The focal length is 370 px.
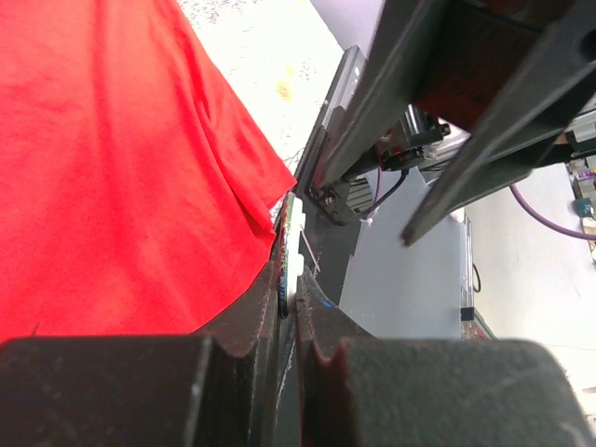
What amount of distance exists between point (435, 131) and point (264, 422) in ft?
1.32

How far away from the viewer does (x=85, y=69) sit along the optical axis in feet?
0.90

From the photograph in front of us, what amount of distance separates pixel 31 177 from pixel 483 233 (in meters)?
2.71

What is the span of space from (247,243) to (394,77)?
0.770ft

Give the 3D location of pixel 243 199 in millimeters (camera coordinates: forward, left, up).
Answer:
(343, 44, 25)

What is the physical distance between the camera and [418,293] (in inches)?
24.53

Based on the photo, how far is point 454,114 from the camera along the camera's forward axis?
6.93 inches

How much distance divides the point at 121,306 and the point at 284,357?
17.1 cm

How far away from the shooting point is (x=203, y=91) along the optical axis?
34.5 centimetres

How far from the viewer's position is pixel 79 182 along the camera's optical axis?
0.827ft

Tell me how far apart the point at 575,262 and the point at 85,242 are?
2.52 m

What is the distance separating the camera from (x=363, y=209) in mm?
546

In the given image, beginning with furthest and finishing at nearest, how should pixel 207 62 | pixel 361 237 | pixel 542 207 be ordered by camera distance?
1. pixel 542 207
2. pixel 361 237
3. pixel 207 62

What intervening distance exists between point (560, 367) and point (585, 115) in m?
0.77

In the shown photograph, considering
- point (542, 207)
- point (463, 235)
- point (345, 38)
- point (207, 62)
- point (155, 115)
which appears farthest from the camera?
point (542, 207)

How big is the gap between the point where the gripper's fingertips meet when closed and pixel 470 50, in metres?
0.12

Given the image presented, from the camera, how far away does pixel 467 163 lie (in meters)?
0.12

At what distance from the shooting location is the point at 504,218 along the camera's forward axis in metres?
2.47

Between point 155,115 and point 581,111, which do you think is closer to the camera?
point 581,111

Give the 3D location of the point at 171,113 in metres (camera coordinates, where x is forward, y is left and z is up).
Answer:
(0.323, 0.105, 0.101)

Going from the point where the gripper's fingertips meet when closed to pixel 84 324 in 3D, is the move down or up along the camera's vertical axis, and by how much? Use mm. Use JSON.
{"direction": "down", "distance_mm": 44}

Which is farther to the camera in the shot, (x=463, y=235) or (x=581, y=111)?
(x=463, y=235)

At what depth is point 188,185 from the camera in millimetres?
320

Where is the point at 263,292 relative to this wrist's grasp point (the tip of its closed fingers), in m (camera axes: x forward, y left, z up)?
(-0.042, 0.007, -0.001)

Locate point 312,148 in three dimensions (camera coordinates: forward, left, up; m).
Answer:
(0.485, -0.029, 0.104)

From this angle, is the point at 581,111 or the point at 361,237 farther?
the point at 361,237

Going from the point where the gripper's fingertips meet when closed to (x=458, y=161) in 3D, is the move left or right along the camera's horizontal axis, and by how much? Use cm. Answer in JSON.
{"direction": "right", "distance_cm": 5.8}
